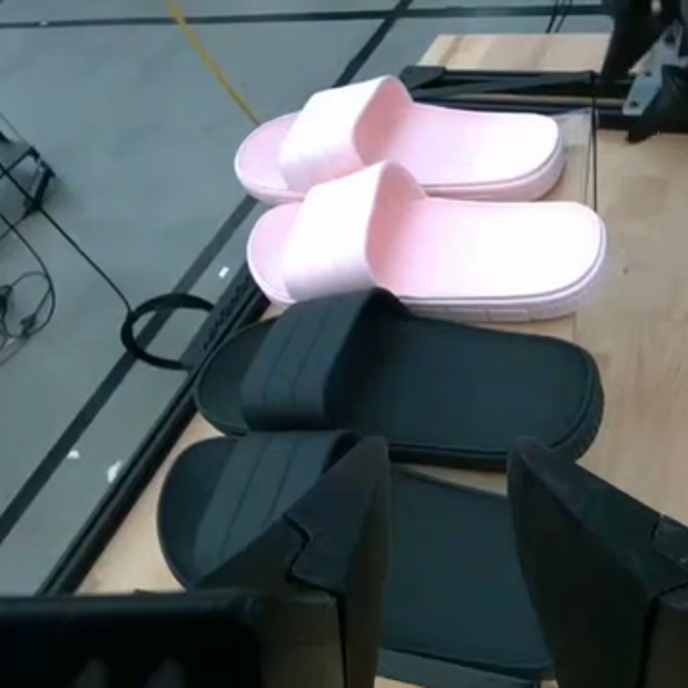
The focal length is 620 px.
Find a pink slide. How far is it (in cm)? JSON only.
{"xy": [480, 260], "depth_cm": 38.3}
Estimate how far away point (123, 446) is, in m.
1.731
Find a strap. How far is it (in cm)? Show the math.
Pixel: (301, 364)
Edge pixels: (273, 429), (352, 292)
Span in pixels = sqrt((352 - 273)^2 + (429 - 292)^2) = 158 px
True span: about 9.0 cm
Distance from the camera = focal length * true span / span in pixels = 620 * 9.0 / 158 = 35.3 cm
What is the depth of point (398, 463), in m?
0.338
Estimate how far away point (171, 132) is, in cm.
260.7
